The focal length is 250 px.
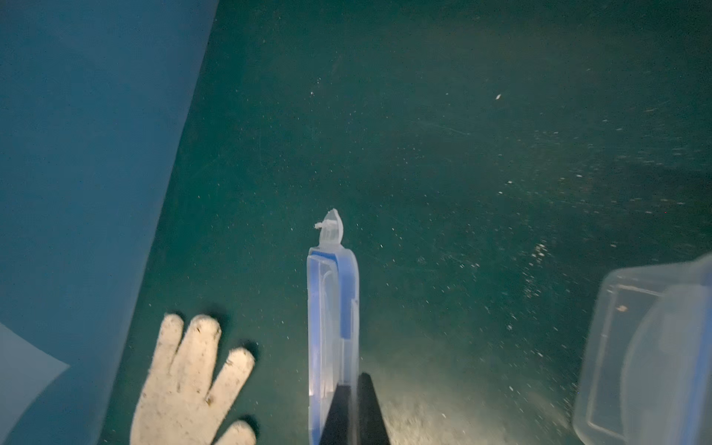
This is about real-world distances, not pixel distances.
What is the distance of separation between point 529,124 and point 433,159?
0.298ft

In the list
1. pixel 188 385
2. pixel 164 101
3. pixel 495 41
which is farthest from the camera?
pixel 164 101

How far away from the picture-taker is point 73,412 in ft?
0.93

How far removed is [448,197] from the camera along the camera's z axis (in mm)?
244

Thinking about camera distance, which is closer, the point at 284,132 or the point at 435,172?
the point at 435,172

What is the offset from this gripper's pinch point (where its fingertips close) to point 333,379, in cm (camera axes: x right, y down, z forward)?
(-1.1, 2.5, 5.1)

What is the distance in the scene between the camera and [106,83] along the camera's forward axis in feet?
0.85

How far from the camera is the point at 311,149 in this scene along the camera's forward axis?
277mm

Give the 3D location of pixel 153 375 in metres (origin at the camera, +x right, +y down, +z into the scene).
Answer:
(-0.224, 0.141, 0.282)

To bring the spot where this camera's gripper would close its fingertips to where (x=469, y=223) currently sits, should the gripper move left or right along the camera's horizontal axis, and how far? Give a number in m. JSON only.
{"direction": "right", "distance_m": 0.112}

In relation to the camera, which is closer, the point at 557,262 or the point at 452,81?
the point at 557,262

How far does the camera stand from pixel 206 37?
32.4 cm

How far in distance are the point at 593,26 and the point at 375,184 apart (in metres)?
0.24

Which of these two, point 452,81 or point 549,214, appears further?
point 452,81

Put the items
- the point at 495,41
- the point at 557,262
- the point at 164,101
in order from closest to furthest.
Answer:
the point at 557,262 → the point at 495,41 → the point at 164,101

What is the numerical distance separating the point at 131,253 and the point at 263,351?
7.98 inches

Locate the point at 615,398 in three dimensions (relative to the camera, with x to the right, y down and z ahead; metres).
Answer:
(0.217, 0.119, 0.203)

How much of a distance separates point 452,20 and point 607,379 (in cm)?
34.3

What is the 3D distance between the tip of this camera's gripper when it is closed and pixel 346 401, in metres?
0.02

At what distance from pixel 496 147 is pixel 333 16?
23.0 centimetres

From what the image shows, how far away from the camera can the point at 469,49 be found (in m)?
0.25

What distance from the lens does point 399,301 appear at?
0.24 m

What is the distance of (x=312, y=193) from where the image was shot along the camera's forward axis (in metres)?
0.27

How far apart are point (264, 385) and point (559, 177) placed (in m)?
0.34

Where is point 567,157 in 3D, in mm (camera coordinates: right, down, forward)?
(197, -72, 227)

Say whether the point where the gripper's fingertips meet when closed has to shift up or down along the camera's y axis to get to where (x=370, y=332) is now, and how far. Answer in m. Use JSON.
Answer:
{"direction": "down", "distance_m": 0.033}

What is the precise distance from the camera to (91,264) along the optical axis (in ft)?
0.90
